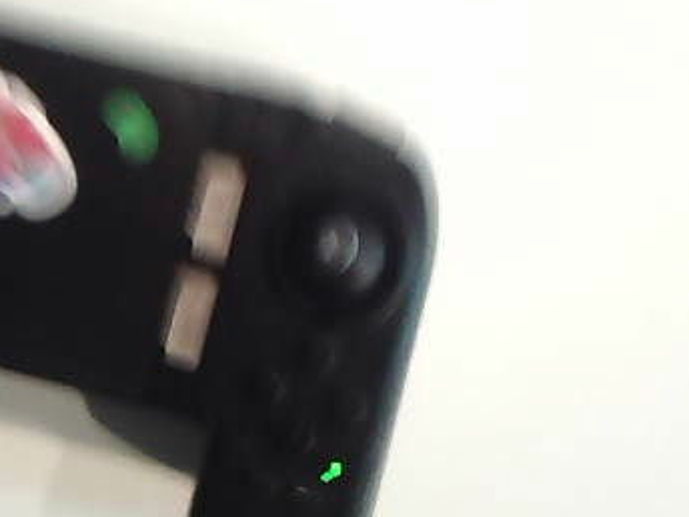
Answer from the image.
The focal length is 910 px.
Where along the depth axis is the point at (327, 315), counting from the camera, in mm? 203
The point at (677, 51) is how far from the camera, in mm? 231
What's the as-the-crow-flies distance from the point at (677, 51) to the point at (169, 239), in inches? 5.2
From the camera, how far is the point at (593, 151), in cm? 23.5
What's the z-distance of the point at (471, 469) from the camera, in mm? 245
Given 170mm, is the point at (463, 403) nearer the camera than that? no
